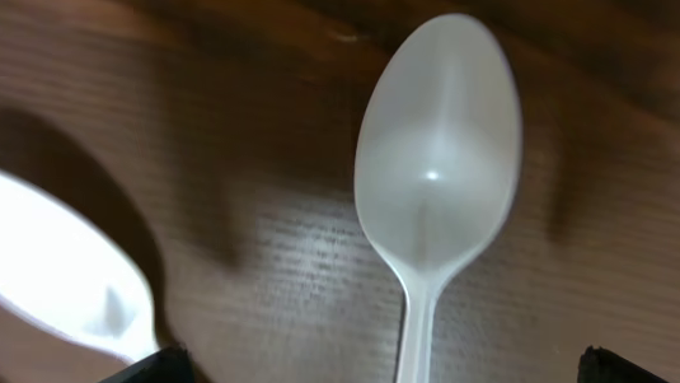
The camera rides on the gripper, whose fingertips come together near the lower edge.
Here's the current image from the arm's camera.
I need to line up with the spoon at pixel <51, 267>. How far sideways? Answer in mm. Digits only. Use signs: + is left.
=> +87
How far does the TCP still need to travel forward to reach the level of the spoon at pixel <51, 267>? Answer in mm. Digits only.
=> 22
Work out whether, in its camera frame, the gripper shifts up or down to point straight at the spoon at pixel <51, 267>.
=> up
